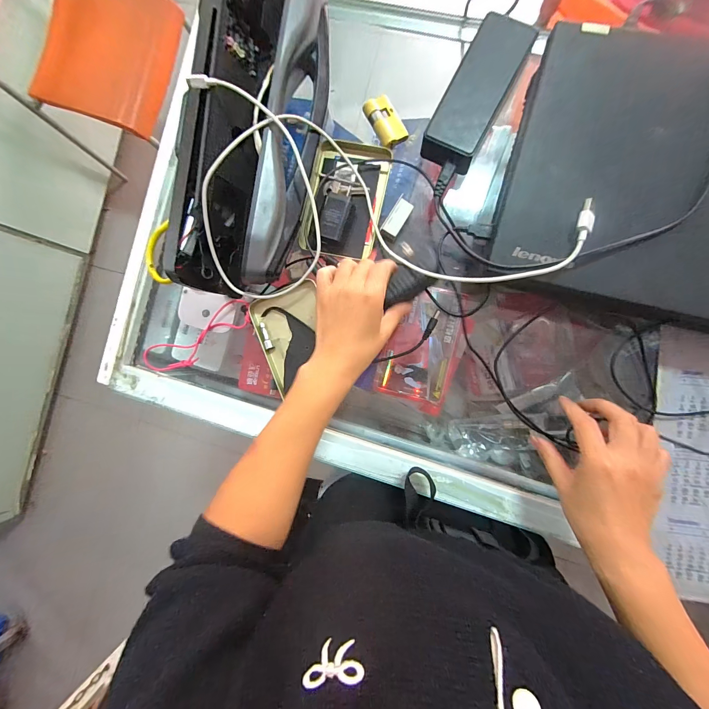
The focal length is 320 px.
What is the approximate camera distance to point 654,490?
26.5 cm

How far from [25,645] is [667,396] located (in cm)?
243.6

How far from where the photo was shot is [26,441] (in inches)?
51.21

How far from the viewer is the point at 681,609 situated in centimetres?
24.5

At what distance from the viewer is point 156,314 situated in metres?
0.492

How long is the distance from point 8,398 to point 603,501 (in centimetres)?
179.0

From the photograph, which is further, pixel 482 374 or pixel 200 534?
pixel 482 374

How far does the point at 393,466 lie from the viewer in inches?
14.91

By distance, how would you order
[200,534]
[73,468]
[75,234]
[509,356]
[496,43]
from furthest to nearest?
1. [73,468]
2. [75,234]
3. [509,356]
4. [496,43]
5. [200,534]

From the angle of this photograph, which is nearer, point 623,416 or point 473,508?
point 623,416

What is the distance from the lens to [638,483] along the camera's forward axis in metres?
0.259

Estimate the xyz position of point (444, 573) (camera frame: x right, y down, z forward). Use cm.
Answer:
(8.9, 21.7, 31.5)

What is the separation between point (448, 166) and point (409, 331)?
198mm

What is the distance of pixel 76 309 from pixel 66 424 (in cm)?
52.2

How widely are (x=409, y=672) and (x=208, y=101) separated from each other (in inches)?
22.03

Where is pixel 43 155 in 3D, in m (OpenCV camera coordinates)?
(-1.050, -0.671, 1.073)

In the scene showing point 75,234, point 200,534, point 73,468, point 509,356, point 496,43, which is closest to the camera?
point 200,534

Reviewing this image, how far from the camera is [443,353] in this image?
0.436m

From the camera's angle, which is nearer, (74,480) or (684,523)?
(684,523)

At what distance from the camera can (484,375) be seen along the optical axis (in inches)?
21.71

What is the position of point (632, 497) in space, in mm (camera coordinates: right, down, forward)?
(225, 116, 258)

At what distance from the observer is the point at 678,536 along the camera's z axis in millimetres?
333

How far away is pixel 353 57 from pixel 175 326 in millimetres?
546
